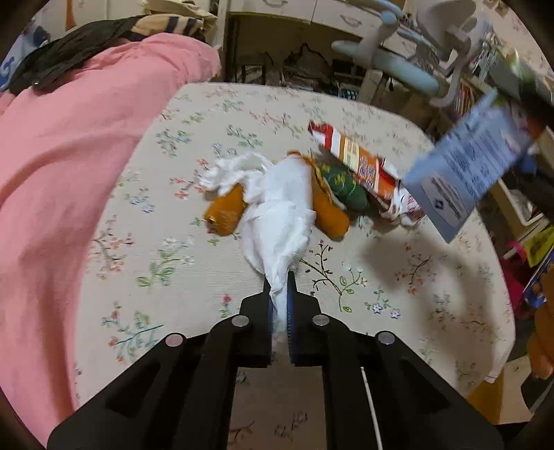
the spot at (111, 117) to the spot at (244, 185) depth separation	28 millimeters
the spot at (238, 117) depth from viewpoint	251 millimeters
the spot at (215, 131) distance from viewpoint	227 millimeters
